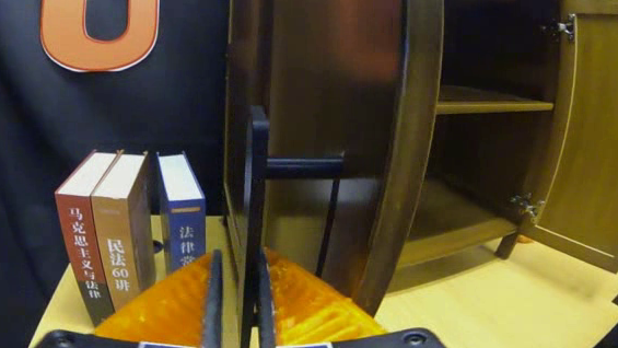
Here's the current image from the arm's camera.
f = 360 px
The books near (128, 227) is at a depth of 32cm.
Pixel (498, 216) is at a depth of 66cm.
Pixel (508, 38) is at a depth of 58cm.
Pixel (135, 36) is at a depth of 60cm.
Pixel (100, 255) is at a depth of 33cm.
